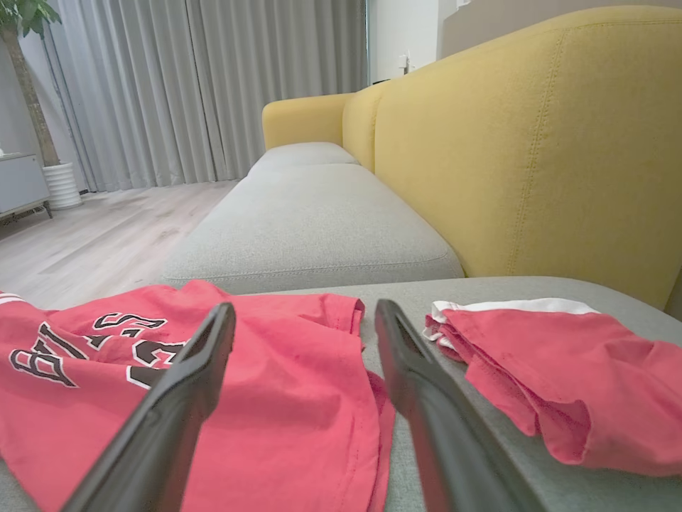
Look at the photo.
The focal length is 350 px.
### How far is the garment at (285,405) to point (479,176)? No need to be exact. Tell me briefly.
The real-world distance between the garment at (285,405) and point (479,176) is approximately 21 inches.

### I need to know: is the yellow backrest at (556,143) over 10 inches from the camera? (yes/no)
Yes

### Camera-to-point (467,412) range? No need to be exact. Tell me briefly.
From the lens, point (467,412) is about 3 inches away.

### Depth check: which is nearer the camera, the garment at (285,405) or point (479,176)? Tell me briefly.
Depth-wise, of the garment at (285,405) and point (479,176), the nearer is the garment at (285,405).

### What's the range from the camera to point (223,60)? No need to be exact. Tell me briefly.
Looking through the camera, point (223,60) is about 125 inches away.

